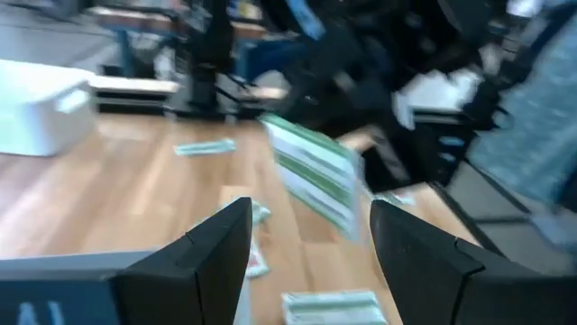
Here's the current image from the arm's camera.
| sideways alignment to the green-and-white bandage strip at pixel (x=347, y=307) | Right: 1.7 in. |
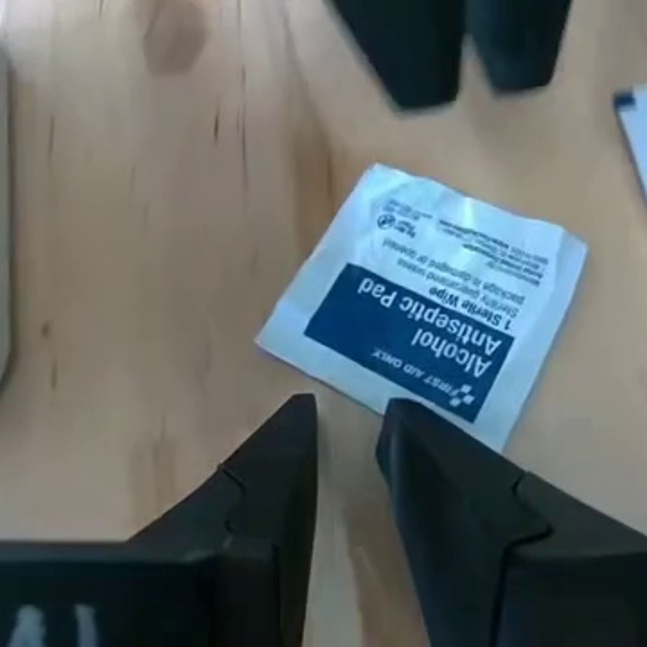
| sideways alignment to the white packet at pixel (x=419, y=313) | Right: 0.4 in. |
